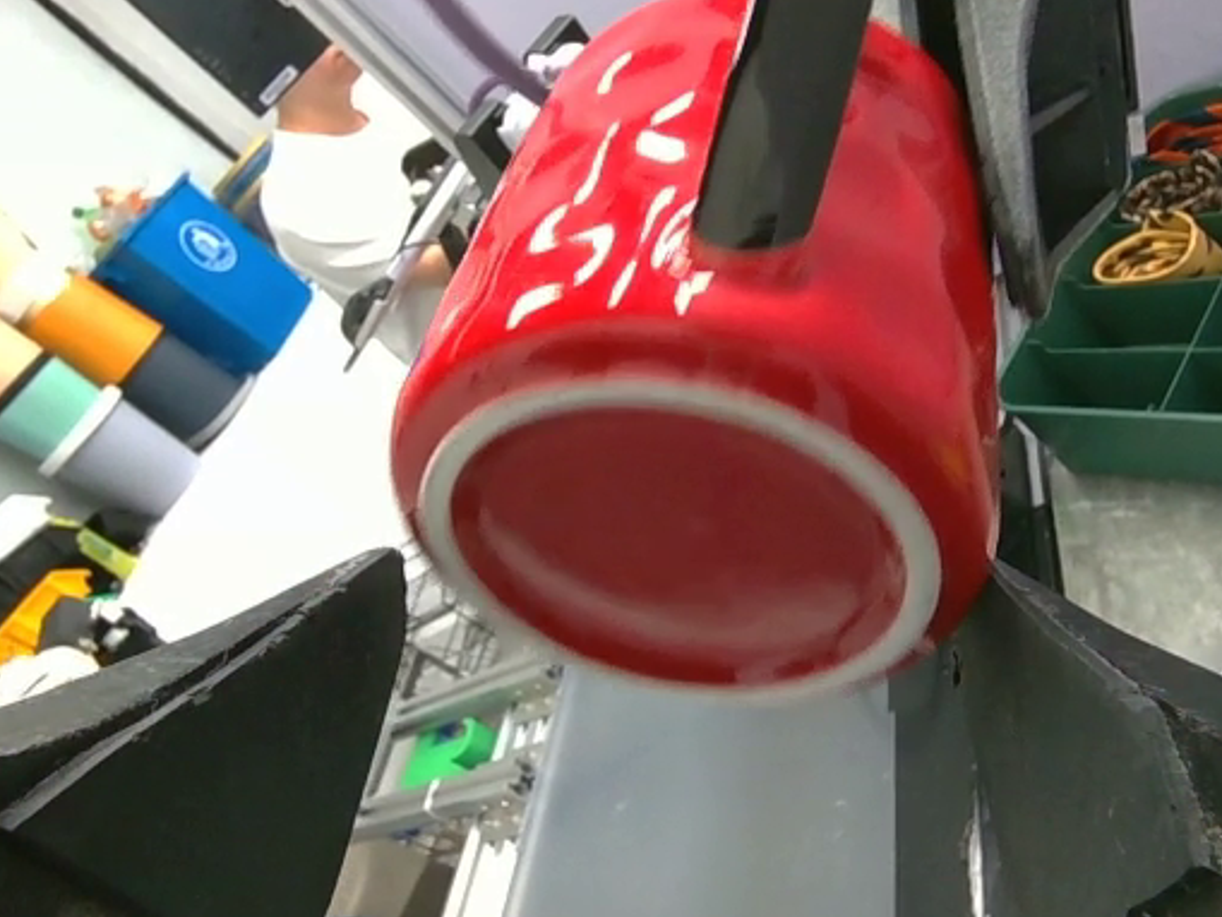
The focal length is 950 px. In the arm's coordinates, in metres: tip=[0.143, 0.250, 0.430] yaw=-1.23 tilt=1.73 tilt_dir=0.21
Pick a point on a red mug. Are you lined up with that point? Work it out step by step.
Red mug: at (697, 440)
Going straight down, the gripper lands: below the picture
Gap right in the picture ≈ 0.029 m
Gap up in the picture ≈ -0.020 m (measured in the arm's xy plane; from this camera angle, the point appears above the landing spot)
Picture right, in the arm's axes = (cos(yaw), sin(yaw)) = (cos(-1.23), sin(-1.23)) = (0.334, -0.942)
Picture up, in the arm's axes = (-sin(yaw), cos(yaw)) = (0.942, 0.334)
Move = gap right * picture right + gap up * picture up = 0.029 * (0.334, -0.942) + (-0.020) * (0.942, 0.334) = (-0.009, -0.034) m
Target = tip + move = (0.143, 0.250) + (-0.009, -0.034) = (0.134, 0.216) m
Length of the move = sqrt((-0.009)^2 + (-0.034)^2) = 0.035 m
Lined up (within 0.02 m)? 0.035 >= 0.02, so no
